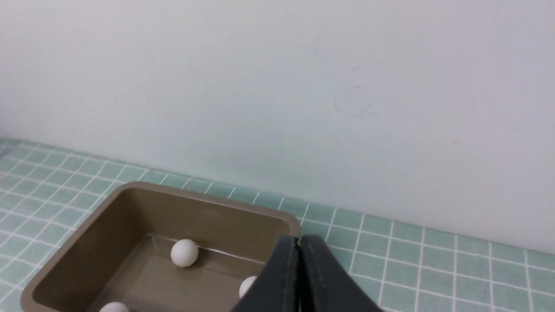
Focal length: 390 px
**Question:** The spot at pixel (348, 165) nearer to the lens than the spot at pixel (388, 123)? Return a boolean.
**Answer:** false

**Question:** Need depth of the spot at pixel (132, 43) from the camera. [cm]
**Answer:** approximately 57.4 cm

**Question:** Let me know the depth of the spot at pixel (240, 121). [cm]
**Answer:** approximately 60.9 cm

